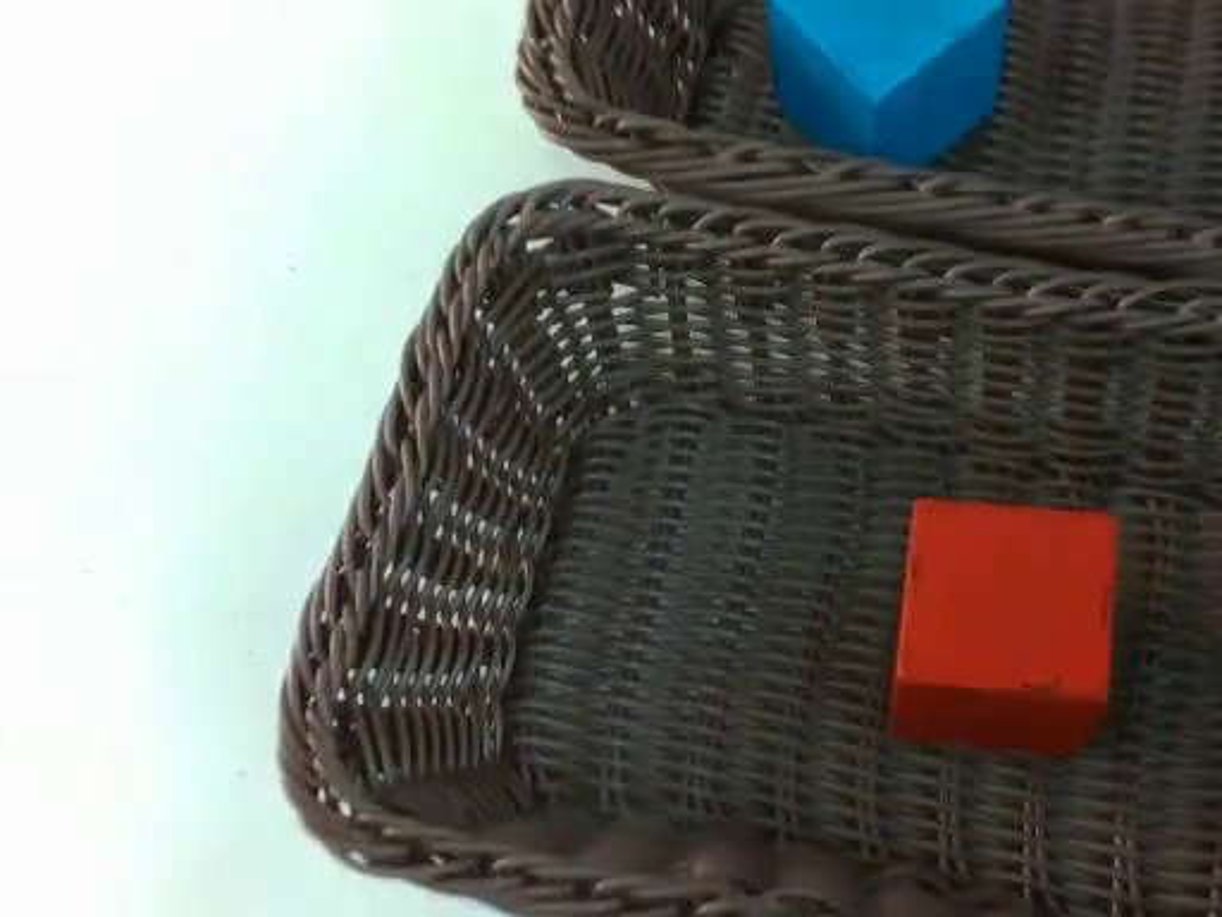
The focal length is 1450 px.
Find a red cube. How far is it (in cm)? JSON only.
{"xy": [1003, 626], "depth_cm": 34.1}
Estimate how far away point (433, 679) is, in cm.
37.6
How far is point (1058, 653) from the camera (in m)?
0.338
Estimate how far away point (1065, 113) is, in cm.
45.0
